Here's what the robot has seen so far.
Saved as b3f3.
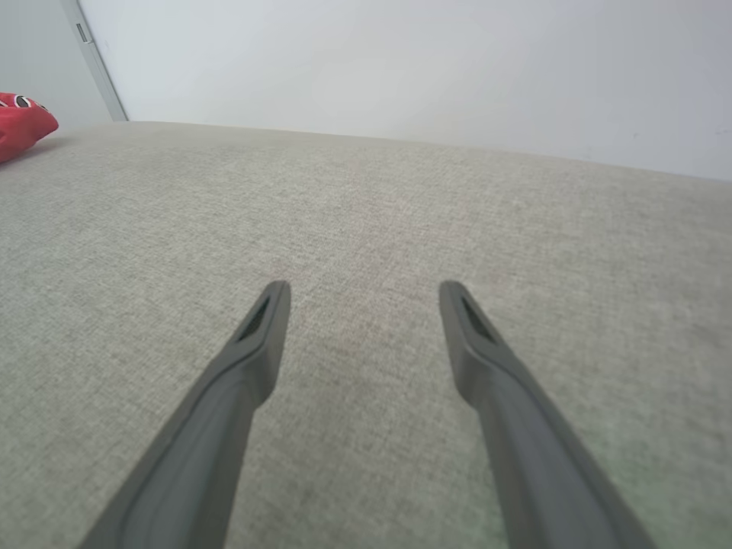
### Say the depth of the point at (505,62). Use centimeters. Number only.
39.8

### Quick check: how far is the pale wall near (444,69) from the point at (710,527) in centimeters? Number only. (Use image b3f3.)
46.3

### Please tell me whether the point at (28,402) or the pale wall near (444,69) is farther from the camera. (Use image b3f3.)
pale wall near (444,69)

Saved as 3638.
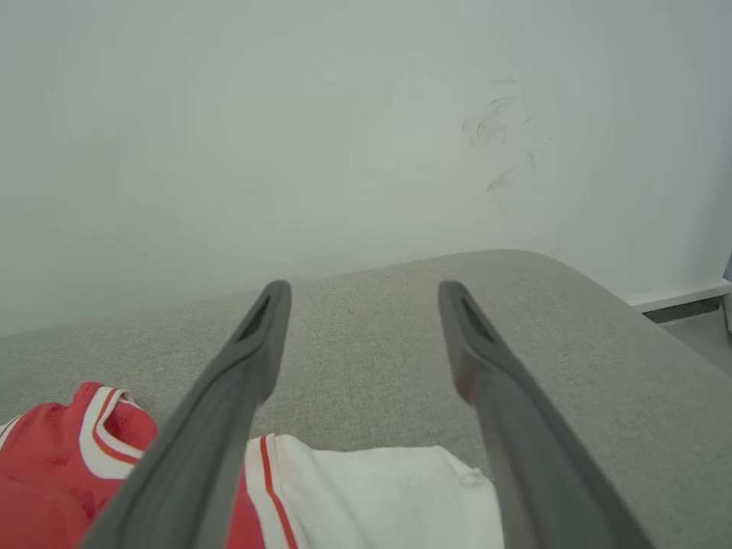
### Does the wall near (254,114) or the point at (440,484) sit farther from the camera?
wall near (254,114)

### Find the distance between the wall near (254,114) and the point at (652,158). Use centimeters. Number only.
64.5

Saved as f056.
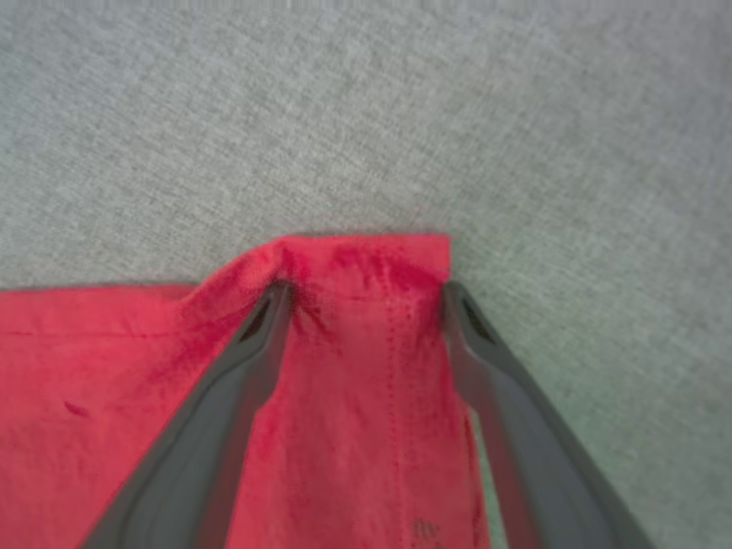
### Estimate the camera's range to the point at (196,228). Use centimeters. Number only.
9.2

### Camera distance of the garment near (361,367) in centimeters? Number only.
9.5

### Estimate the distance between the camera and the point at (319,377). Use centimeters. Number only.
9.7

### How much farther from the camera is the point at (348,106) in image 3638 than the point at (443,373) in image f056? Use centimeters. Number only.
41.0

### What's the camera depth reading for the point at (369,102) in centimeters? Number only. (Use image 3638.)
50.8

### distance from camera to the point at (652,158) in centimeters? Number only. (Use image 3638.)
61.6

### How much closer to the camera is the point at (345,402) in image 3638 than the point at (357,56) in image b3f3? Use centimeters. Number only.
22.7

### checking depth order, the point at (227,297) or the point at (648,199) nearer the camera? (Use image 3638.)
point at (227,297)

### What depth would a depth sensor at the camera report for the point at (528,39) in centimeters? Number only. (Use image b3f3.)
37.6

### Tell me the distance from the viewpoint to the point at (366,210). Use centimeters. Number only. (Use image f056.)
9.0

